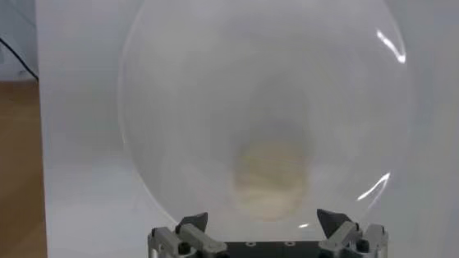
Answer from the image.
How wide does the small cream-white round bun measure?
Probably around 8.3 cm.
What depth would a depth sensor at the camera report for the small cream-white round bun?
30.5 cm, roughly.
